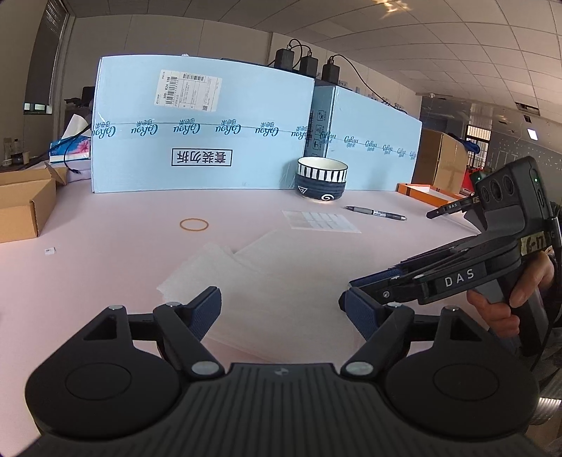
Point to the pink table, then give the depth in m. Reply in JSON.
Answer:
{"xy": [105, 266], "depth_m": 0.226}

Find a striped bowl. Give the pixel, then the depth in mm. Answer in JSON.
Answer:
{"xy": [321, 183], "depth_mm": 535}

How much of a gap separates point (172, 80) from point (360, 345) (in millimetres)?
529

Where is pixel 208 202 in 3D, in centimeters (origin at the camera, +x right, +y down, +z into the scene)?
(-13.3, -4.9, 46.9)

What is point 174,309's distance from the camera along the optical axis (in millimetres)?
97

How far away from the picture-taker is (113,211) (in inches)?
14.38

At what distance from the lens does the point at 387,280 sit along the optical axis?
0.19m

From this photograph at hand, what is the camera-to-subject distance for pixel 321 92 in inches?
24.75

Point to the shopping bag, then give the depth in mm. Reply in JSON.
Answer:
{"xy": [245, 277], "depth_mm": 259}

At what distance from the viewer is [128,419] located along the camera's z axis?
0.127ft

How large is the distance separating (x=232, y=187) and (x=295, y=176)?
143 millimetres

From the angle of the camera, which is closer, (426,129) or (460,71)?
(426,129)

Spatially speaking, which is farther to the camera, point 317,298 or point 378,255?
point 378,255

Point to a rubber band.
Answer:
[194,224]

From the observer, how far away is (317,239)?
0.37 m

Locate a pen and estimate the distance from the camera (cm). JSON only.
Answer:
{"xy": [376, 212], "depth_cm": 53.6}

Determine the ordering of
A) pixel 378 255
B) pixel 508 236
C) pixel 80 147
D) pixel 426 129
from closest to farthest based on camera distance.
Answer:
pixel 508 236
pixel 378 255
pixel 80 147
pixel 426 129

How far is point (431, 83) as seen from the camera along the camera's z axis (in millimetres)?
4434

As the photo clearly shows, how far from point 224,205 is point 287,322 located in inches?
11.91

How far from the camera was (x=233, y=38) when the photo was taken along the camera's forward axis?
3.50 meters

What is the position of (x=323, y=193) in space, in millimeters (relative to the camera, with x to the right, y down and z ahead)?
(88, -75, 544)

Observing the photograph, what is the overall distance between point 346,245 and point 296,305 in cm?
16.8

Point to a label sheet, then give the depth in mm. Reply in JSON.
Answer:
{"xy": [321, 221], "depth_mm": 455}
